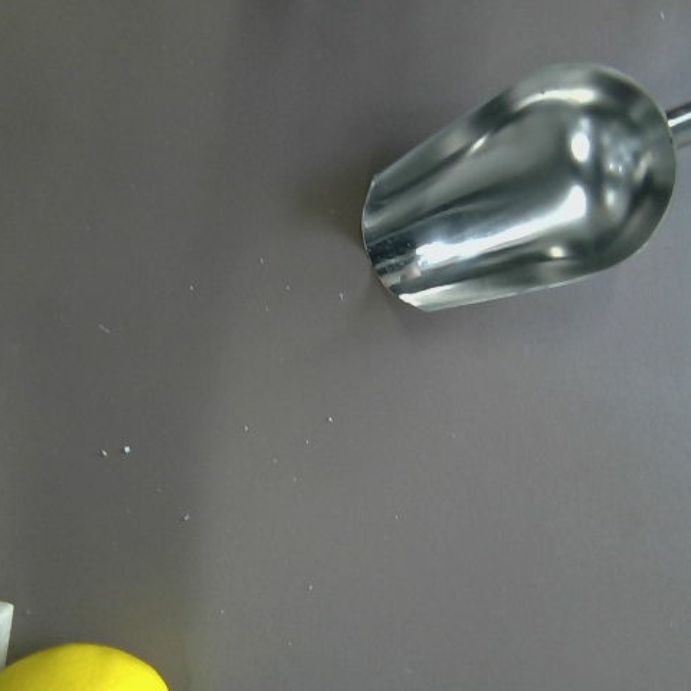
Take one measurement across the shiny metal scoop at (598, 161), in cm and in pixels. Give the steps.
Actual size ≈ 9.5 cm
Edge pixels: (545, 69), (645, 242)
Size in the image = √((645 − 545)² + (242 − 69)²) = 200 px
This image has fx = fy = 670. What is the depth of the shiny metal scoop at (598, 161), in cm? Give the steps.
Depth = focal length × actual size / size in the image = 670 × 9.5 / 200 = 31.8 cm
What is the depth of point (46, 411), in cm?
32.9
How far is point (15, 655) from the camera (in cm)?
33.3
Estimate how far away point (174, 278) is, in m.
0.33
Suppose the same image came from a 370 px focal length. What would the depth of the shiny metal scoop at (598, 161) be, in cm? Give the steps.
Depth = focal length × actual size / size in the image = 370 × 9.5 / 200 = 17.6 cm
